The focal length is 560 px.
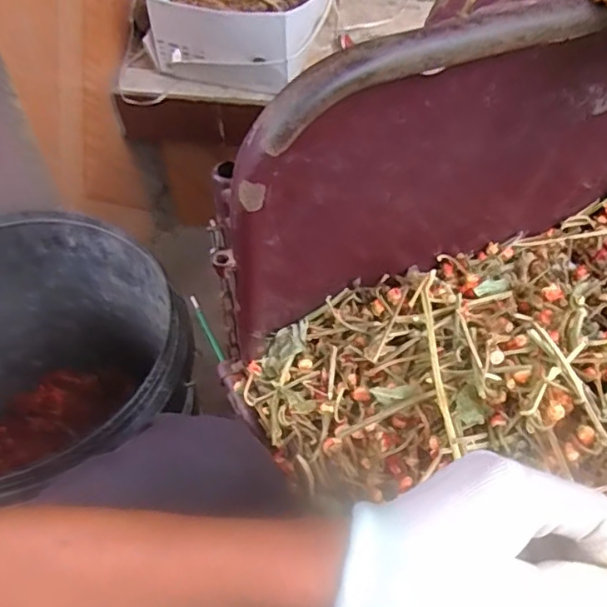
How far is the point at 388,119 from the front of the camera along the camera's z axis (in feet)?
1.05

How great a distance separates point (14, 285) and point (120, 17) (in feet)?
1.47

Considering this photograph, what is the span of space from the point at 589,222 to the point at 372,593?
41.8 centimetres

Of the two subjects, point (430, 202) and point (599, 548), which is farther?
point (430, 202)

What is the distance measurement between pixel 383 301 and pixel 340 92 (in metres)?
0.19

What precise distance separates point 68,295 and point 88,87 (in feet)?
1.04

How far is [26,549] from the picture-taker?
25.4 cm

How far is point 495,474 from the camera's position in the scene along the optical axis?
22.2cm

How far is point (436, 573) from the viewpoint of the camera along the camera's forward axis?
21.5 cm

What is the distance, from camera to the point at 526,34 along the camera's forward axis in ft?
0.98

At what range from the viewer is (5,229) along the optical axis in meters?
0.62

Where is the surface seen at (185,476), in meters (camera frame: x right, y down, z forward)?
(-0.067, 0.101, 0.318)

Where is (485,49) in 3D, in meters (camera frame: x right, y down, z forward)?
(0.093, -0.125, 0.294)

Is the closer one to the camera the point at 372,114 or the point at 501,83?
the point at 372,114

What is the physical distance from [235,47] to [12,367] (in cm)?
53.0

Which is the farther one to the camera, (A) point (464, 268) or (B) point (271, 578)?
(A) point (464, 268)

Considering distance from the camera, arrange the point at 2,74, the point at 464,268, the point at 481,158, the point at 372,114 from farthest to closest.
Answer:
1. the point at 2,74
2. the point at 464,268
3. the point at 481,158
4. the point at 372,114

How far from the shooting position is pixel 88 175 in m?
0.84

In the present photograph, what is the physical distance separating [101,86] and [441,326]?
2.206 feet

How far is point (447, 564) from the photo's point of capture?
215 millimetres

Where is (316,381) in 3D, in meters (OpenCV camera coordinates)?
(0.011, 0.060, 0.409)

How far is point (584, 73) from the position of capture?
0.37m

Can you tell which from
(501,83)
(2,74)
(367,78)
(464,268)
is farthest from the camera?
(2,74)
